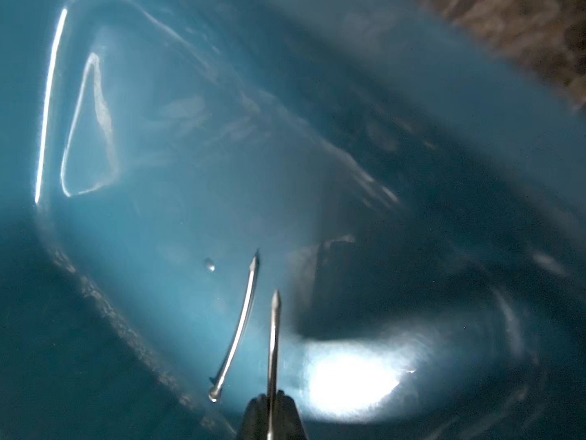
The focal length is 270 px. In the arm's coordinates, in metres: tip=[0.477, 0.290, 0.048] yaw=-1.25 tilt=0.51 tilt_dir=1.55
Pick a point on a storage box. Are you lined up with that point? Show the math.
Storage box: at (133, 210)
Spot straight below the gripper: (294, 365)
Offset right in the picture ≈ -0.082 m
Offset up in the picture ≈ 0.055 m
Picture right, in the arm's axes = (cos(yaw), sin(yaw)) = (cos(-1.25), sin(-1.25)) = (0.315, -0.949)
Picture up, in the arm's axes = (-sin(yaw), cos(yaw)) = (0.949, 0.315)
Move = offset right × picture right + offset up × picture up = -0.082 × (0.315, -0.949) + 0.055 × (0.949, 0.315) = (0.026, 0.095) m
Goal = tip + move = (0.477, 0.290) + (0.026, 0.095) = (0.503, 0.385) m
Distance to move = √(0.026² + 0.095²) = 0.098 m
Lined up (within 0.02 m)? 0.098 ≥ 0.02, so no
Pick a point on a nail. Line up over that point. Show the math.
Nail: at (273, 337)
Spot straight below the gripper: (294, 365)
Offset right in the picture ≈ -0.009 m
Offset up in the picture ≈ 0.010 m
Picture right, in the arm's axes = (cos(yaw), sin(yaw)) = (cos(-1.25), sin(-1.25)) = (0.315, -0.949)
Picture up, in the arm's axes = (-sin(yaw), cos(yaw)) = (0.949, 0.315)
Move = offset right × picture right + offset up × picture up = -0.009 × (0.315, -0.949) + 0.010 × (0.949, 0.315) = (0.007, 0.012) m
Goal = tip + move = (0.477, 0.290) + (0.007, 0.012) = (0.484, 0.302) m
Distance to move = √(0.007² + 0.012²) = 0.014 m
Lined up to begin with (within 0.02 m)? 0.014 < 0.02, so yes
